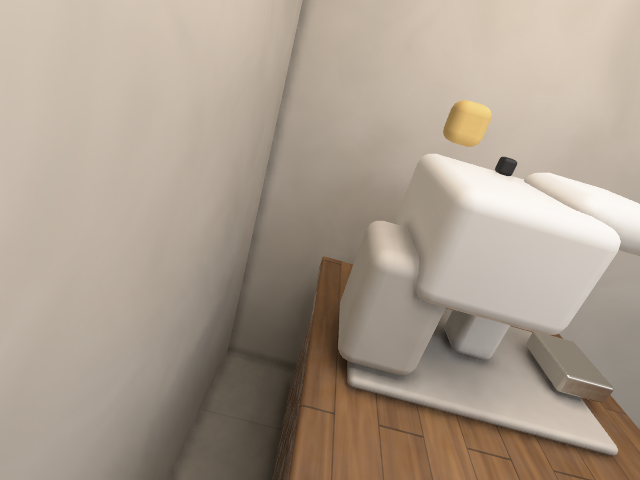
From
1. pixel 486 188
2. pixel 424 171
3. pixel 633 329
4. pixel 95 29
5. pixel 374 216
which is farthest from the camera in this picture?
pixel 633 329

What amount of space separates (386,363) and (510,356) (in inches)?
19.46

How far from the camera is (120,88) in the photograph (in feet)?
1.18

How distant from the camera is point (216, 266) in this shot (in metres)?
1.01

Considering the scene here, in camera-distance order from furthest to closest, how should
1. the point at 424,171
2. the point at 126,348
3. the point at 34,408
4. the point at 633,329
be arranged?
the point at 633,329 > the point at 424,171 > the point at 126,348 > the point at 34,408

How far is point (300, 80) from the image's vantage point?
1272 mm

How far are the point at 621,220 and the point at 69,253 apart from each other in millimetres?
934

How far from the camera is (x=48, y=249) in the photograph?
0.32m

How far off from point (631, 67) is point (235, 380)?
187.0cm

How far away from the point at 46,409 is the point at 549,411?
1056 millimetres

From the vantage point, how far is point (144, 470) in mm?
853

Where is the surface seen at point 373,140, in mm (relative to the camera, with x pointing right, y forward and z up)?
(195, 1334, 363)

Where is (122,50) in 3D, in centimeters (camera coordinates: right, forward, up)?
(-18.7, 34.7, 18.0)

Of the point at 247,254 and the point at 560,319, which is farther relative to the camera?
the point at 247,254

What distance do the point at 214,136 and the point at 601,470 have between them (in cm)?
112.0

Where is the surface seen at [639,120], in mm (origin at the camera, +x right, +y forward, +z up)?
(1089, 1245, 407)

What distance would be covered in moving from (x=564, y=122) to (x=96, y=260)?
1.46m

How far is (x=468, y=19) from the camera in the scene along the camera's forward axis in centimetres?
116.6

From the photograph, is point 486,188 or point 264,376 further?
point 264,376

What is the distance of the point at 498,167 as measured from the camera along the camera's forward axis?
97.5 centimetres

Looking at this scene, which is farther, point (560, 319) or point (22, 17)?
point (560, 319)

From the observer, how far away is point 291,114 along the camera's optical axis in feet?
4.33

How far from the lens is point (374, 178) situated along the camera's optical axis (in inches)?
54.68
